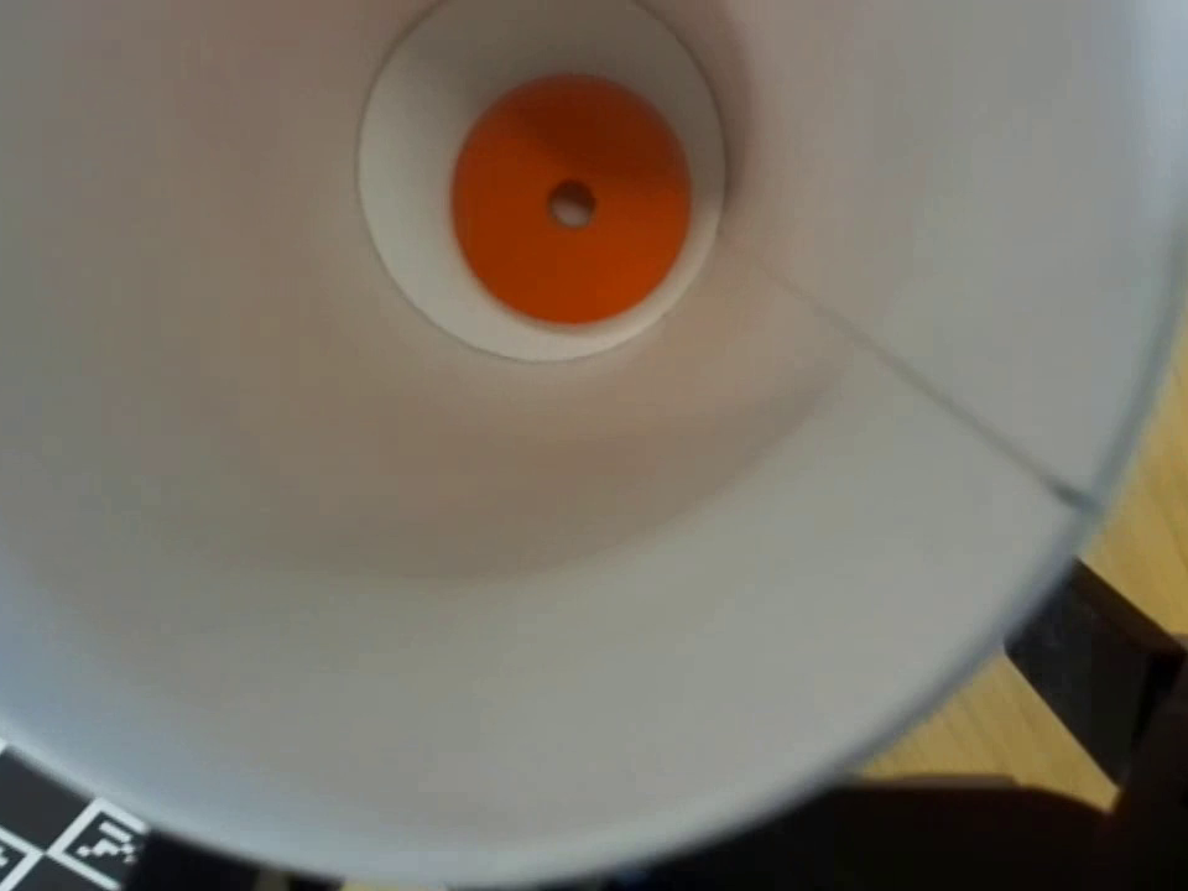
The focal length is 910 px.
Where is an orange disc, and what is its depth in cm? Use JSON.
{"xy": [572, 265], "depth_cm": 14.7}
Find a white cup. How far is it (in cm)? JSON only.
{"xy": [423, 645], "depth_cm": 8.3}
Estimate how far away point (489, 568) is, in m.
0.094
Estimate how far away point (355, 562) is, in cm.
9.1
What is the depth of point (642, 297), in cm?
14.8
